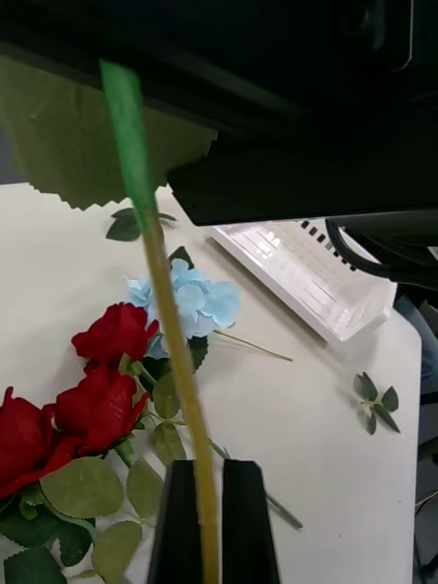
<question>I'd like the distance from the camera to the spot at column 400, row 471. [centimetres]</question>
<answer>52 cm.</answer>
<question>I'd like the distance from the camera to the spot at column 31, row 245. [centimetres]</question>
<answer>46 cm.</answer>
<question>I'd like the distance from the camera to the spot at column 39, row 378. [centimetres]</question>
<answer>35 cm.</answer>
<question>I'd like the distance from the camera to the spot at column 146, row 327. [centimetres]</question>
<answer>37 cm.</answer>
